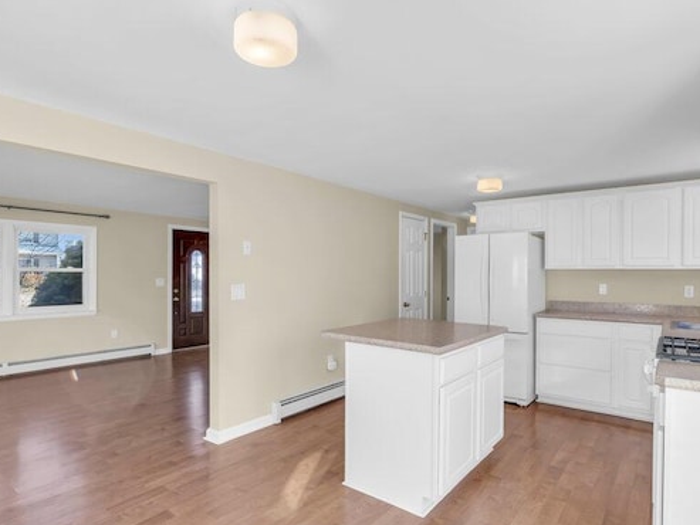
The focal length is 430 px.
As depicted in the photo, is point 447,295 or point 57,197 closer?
point 57,197

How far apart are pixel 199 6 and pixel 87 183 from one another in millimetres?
3955

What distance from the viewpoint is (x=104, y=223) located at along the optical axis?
6247mm

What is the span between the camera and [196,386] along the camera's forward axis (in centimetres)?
491

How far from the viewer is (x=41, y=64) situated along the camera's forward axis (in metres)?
2.00

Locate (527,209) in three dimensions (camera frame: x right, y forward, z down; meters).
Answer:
(1.92, 4.66, -0.57)

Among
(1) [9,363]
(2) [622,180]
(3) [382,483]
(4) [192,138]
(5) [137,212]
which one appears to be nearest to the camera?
(3) [382,483]

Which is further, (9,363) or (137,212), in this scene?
(137,212)

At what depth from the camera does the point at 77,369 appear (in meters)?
5.69

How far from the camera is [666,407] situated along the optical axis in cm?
166

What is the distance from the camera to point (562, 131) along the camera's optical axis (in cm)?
281

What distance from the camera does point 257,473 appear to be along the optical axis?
2.79m

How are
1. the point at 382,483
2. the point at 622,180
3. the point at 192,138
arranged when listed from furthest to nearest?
the point at 622,180
the point at 192,138
the point at 382,483

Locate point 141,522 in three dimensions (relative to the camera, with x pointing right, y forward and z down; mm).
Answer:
(-1090, 2220, 1363)

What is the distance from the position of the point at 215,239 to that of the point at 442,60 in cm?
216

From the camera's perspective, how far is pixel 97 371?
5626 millimetres

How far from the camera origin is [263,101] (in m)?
2.41

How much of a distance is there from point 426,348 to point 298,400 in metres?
2.02

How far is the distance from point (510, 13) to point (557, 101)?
950 mm

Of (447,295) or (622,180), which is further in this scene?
(447,295)

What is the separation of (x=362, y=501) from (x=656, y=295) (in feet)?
12.0

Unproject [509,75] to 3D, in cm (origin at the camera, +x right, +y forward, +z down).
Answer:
(75, 207, -88)

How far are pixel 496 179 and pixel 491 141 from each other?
2.66 feet
